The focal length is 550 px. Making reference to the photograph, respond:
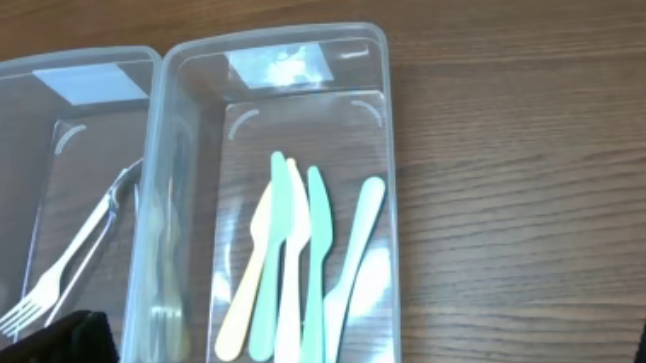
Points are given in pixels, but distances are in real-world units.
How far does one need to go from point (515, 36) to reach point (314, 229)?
0.838 ft

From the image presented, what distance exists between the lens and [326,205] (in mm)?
481

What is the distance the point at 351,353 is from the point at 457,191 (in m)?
0.157

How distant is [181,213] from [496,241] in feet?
0.909

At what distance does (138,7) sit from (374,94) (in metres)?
0.294

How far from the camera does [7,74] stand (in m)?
0.501

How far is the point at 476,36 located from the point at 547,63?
0.071m

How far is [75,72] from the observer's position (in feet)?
1.647

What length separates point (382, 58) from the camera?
41.2 cm

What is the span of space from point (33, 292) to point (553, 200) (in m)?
0.468

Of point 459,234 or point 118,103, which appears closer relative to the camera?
point 459,234

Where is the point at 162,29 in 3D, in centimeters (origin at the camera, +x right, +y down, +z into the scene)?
(-17.0, -16.3, 59.4)

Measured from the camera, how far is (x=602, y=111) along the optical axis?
0.455 metres

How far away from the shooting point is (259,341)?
466mm

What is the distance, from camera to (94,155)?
56.6cm

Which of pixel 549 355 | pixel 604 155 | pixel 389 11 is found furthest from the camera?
pixel 389 11

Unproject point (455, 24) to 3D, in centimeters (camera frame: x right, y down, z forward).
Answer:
(12.8, -15.0, 51.2)

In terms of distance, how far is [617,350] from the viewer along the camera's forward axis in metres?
0.405

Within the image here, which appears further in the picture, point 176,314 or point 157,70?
point 176,314

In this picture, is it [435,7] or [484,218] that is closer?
[484,218]

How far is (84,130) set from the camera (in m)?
0.579

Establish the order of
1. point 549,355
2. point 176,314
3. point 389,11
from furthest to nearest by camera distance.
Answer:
point 389,11 → point 176,314 → point 549,355

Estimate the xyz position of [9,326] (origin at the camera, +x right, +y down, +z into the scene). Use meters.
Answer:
(-0.278, 0.128, 0.530)
